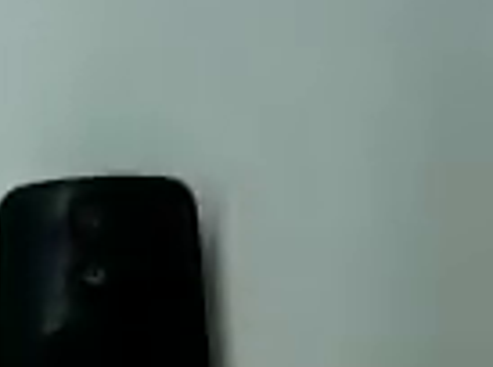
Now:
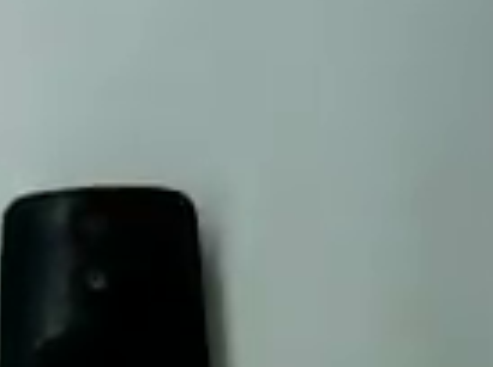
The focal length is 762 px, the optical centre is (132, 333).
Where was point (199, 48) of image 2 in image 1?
[352, 38]
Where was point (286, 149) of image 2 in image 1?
[446, 147]
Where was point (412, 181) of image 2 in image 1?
out of view
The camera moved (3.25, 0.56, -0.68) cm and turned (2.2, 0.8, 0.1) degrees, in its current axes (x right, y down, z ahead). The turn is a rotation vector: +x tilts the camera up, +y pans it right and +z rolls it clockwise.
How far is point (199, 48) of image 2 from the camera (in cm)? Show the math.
In image 1: (352, 38)
Lens distortion: too large to triangulate
Depth by eye ~ 17.1 cm
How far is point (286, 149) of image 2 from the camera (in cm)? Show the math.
In image 1: (446, 147)
Lens distortion: too large to triangulate
Depth by eye ~ 16.2 cm
